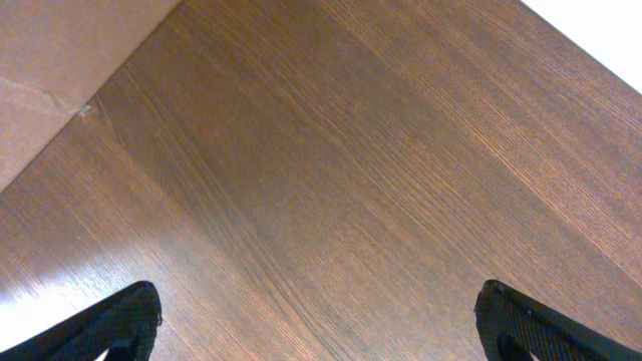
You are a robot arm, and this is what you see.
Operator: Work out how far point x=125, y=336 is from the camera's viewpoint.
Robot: 0.079 m
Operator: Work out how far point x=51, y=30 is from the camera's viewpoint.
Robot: 0.313 m
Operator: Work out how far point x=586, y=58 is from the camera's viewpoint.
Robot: 0.347 m
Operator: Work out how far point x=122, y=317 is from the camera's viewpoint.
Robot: 0.078 m
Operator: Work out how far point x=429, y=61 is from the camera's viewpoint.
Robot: 0.363 m
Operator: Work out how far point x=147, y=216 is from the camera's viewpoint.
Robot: 0.378 m
